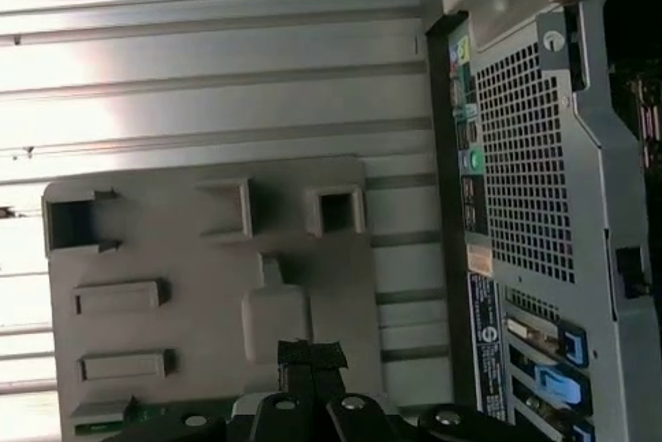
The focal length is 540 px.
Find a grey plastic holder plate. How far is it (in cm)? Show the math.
Position in the image: (185, 268)
Endpoints: (53, 316), (373, 288)
Size in pixels = sqrt((373 - 53)^2 + (316 - 288)^2) = 321 px
Physical size: about 21.6 cm
Distance = focal length * physical size / size in pixels = 540 * 21.6 / 321 = 36.3 cm
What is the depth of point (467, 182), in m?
0.35
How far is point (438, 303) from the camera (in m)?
0.37
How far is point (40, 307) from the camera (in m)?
0.37
